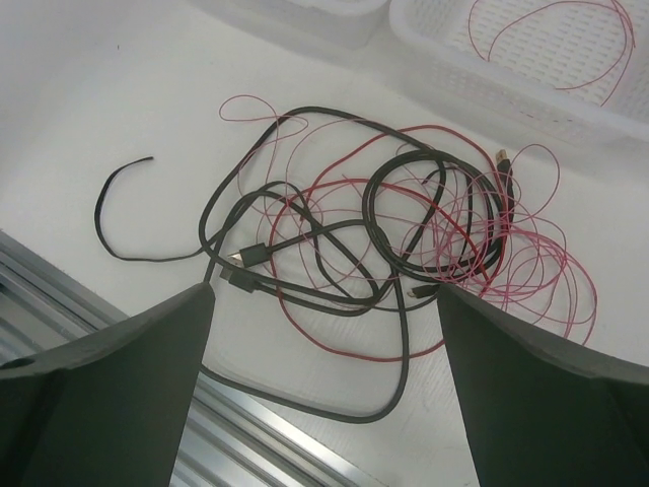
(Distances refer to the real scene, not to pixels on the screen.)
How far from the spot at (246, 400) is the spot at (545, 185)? approximately 37.6cm
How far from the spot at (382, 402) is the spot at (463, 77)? approximately 31.1cm
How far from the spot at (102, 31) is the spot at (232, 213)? approximately 32.7cm
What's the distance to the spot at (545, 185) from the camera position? approximately 40.4cm
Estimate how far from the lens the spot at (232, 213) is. approximately 43.2cm
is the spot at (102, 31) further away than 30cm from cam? yes
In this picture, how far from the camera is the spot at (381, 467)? approximately 37.0cm
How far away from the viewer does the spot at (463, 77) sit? approximately 35.2cm
